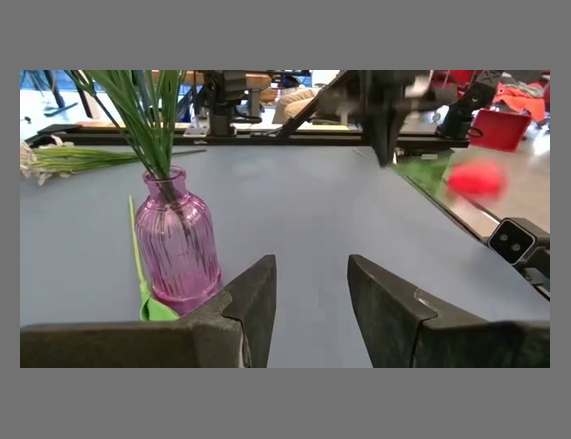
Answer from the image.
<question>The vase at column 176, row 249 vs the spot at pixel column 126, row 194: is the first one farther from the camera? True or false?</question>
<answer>false</answer>
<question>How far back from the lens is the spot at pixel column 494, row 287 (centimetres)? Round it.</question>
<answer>around 30 cm</answer>
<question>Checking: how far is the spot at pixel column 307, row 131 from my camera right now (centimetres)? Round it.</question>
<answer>around 69 cm</answer>
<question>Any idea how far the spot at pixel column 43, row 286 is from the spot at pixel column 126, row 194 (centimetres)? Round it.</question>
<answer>around 19 cm</answer>
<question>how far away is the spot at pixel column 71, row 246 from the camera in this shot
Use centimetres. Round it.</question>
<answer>around 31 cm</answer>
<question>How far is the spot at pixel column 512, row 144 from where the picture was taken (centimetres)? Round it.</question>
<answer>around 339 cm</answer>
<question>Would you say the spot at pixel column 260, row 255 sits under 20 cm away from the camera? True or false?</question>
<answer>false</answer>
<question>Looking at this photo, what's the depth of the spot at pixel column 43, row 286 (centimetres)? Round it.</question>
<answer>around 27 cm</answer>
